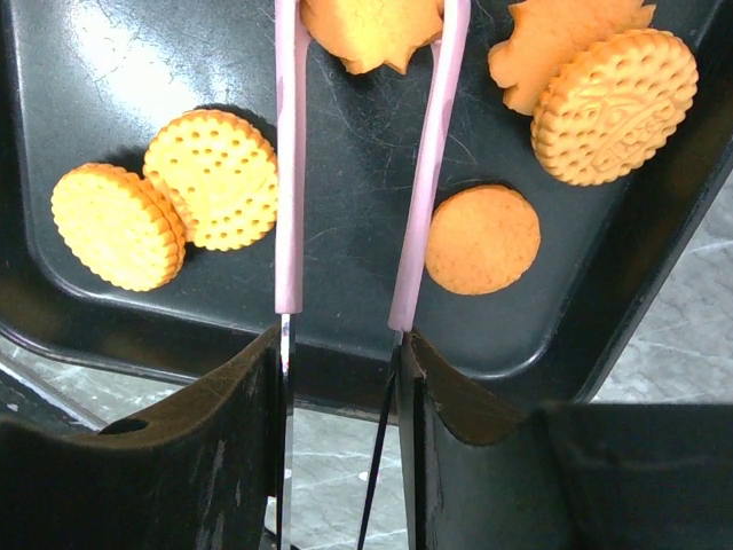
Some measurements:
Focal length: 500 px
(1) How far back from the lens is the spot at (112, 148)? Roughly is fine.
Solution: 173 millimeters.
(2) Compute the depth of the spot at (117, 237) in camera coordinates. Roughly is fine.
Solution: 168 millimeters.
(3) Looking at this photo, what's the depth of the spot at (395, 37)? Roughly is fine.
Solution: 129 millimeters.
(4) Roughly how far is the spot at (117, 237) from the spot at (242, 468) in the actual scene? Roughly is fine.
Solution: 112 millimeters.
